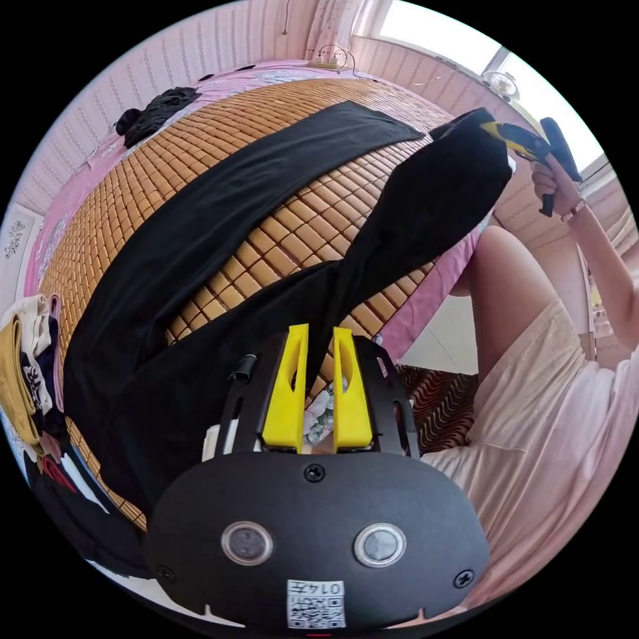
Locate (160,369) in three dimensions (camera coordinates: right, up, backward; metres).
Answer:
(-0.186, -0.049, -0.164)

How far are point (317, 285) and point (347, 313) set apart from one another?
0.047 m

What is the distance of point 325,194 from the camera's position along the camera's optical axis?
0.235m

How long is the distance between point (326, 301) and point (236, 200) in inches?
7.72

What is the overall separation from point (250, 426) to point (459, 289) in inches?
22.55

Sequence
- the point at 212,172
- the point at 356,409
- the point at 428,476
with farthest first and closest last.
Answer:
the point at 212,172, the point at 356,409, the point at 428,476

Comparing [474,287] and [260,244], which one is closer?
[260,244]

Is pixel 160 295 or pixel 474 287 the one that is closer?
pixel 160 295

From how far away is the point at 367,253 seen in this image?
8.05 inches

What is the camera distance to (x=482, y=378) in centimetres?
23.9

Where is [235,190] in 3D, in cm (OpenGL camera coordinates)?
(-12.8, 19.9, -21.6)

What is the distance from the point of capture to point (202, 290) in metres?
0.195

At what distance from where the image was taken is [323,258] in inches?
8.68

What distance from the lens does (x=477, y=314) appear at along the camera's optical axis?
11.98 inches

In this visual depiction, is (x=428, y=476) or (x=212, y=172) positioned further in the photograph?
(x=212, y=172)

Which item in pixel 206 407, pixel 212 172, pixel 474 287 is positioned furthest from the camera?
pixel 474 287

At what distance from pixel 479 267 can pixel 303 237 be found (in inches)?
14.26

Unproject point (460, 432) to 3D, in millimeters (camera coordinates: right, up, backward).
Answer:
(231, -178, -231)

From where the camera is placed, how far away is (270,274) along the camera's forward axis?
21.0 centimetres

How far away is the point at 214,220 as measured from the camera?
20.4cm

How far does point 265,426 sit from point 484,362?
1.160 feet

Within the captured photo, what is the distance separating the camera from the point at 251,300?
19.1 centimetres

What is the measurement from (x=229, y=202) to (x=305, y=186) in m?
0.112
